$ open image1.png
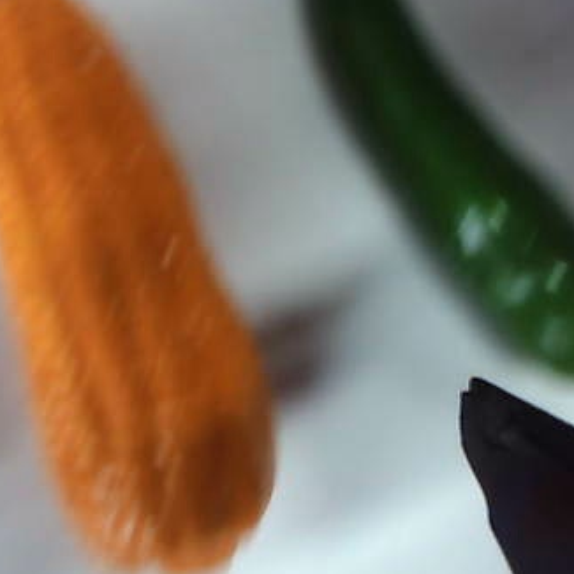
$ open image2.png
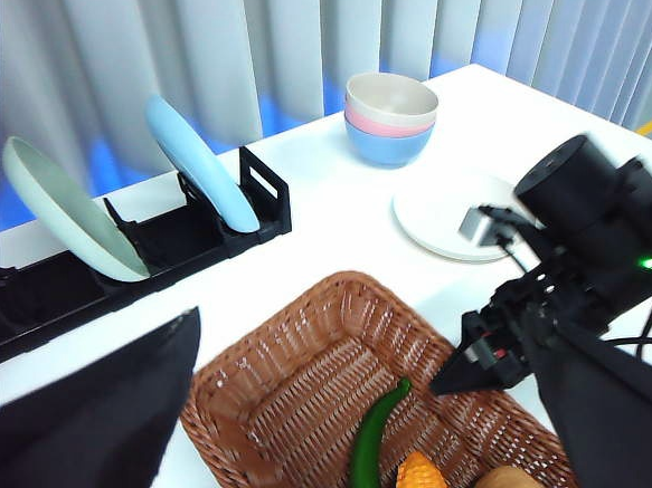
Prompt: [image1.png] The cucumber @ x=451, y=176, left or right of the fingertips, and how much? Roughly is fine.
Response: 6 cm right

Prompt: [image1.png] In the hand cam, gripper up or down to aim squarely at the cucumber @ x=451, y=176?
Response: up

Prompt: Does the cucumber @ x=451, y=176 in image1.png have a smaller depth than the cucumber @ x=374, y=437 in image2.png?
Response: yes

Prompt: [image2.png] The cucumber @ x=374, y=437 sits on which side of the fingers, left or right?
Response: right

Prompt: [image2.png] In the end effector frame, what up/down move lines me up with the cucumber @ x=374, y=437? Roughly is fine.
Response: 27 cm down

